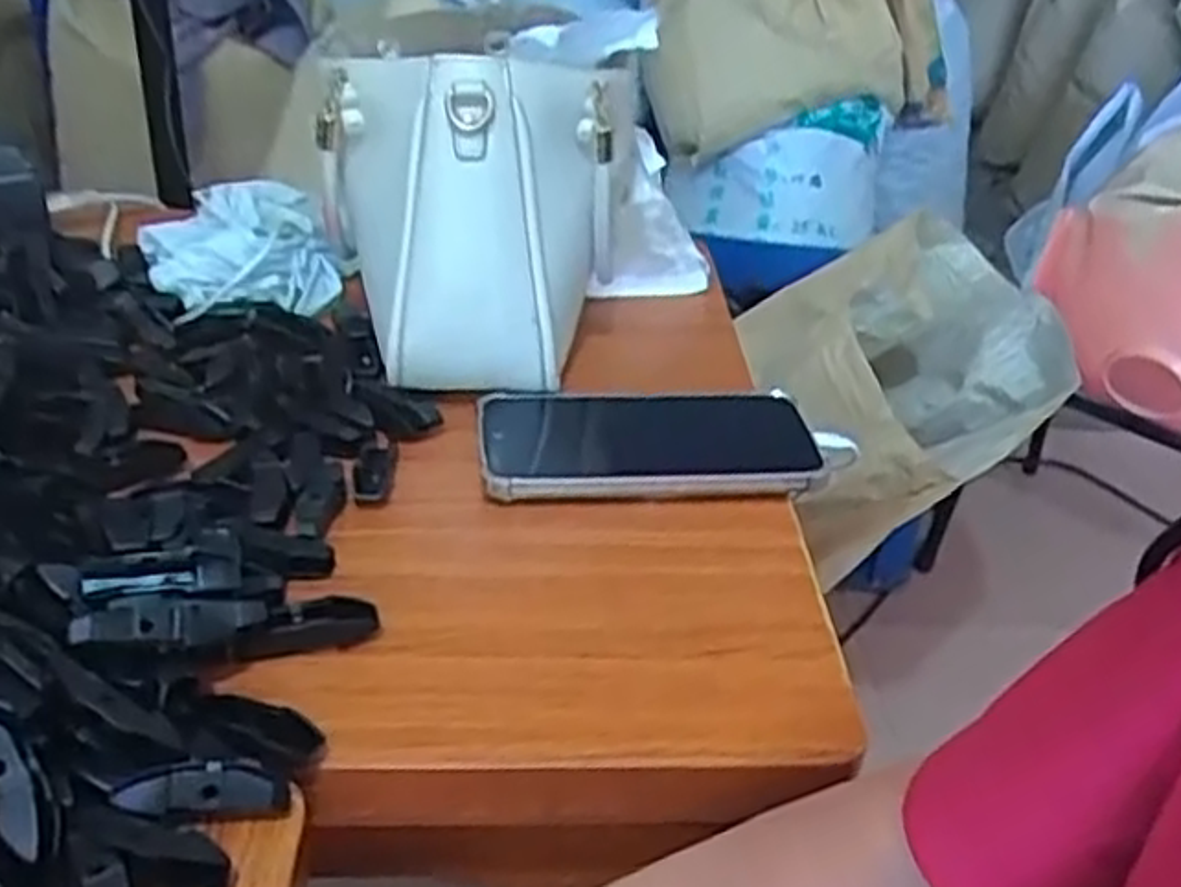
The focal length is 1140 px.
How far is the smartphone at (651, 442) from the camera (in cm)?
58.1
